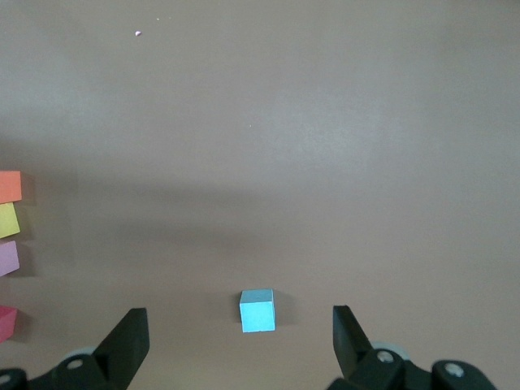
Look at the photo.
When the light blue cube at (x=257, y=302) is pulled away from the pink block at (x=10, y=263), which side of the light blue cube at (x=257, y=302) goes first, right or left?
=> Right.
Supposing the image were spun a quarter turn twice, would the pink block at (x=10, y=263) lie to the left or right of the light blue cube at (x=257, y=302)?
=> Right.
